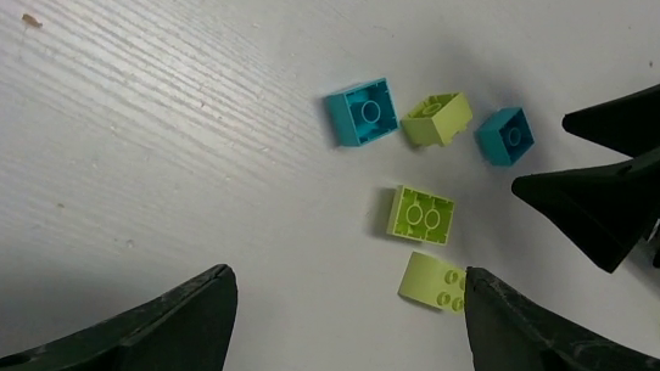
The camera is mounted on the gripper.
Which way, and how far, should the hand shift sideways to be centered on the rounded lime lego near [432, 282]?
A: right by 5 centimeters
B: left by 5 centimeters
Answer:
A
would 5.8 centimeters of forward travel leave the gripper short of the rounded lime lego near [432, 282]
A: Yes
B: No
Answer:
A
